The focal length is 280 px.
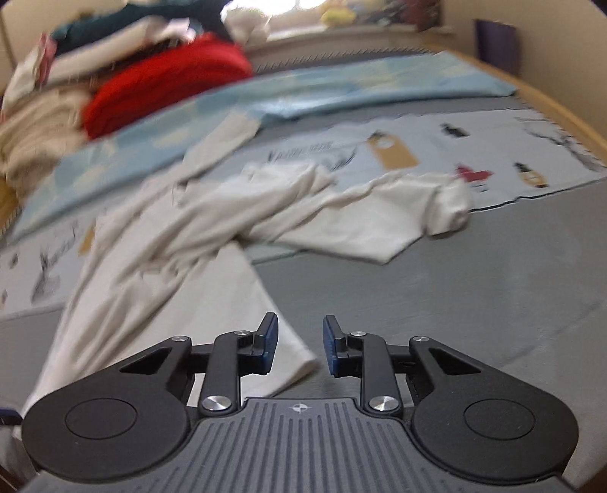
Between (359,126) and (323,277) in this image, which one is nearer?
(323,277)

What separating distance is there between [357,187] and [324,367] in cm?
26.1

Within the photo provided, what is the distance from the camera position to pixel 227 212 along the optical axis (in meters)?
0.368

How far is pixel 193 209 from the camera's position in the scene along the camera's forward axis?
35.8 cm

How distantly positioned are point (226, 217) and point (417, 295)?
0.253m

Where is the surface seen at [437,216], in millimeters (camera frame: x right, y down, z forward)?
(177, -52, 332)

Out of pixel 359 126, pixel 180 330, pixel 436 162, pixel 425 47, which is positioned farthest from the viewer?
pixel 425 47

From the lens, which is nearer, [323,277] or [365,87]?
[323,277]

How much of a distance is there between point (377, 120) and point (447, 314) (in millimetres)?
453

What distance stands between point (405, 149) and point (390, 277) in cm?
27.5

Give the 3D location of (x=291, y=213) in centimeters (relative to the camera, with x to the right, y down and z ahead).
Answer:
(-1.0, -5.8, 38.1)

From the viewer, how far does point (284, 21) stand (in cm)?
104.8

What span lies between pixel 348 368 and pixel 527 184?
1.505 feet

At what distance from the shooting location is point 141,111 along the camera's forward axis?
2.230ft

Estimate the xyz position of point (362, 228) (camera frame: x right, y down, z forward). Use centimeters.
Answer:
(7.9, -3.5, 34.9)

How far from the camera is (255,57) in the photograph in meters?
1.041

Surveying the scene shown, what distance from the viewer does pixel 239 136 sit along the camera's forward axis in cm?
59.3

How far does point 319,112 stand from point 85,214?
24.96 inches

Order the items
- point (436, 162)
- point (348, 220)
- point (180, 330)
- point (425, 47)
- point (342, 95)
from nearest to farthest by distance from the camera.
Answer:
point (180, 330) < point (348, 220) < point (436, 162) < point (342, 95) < point (425, 47)

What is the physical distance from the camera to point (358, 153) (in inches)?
18.48

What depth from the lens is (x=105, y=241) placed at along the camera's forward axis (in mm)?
456

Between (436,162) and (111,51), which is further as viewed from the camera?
(111,51)

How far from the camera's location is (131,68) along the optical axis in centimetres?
63.4
